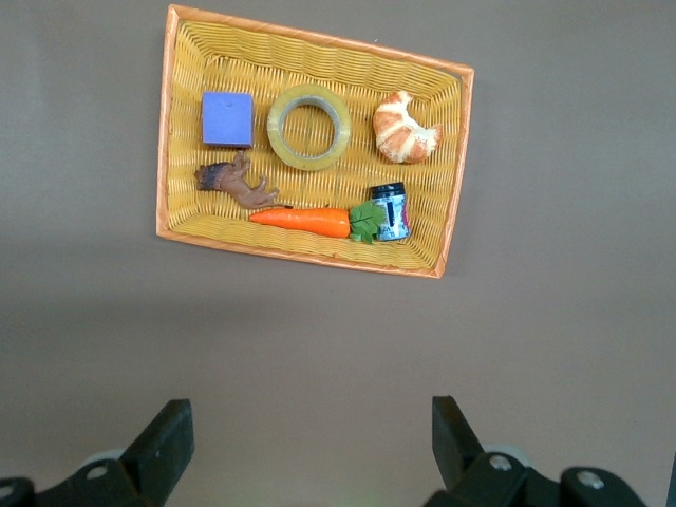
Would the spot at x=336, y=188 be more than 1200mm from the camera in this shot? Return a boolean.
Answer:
False
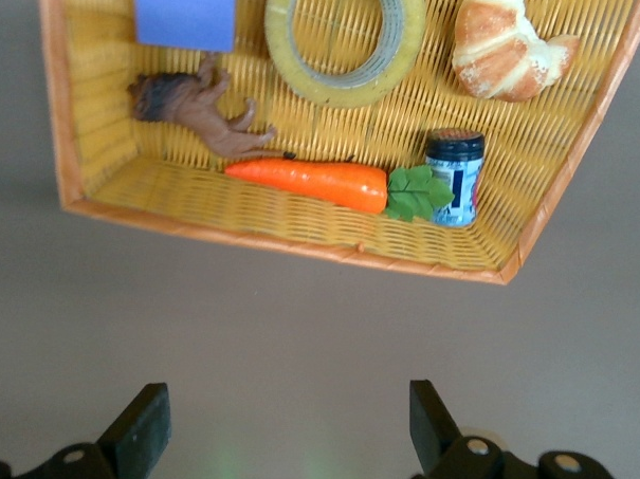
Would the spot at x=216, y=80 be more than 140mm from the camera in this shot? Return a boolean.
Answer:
True
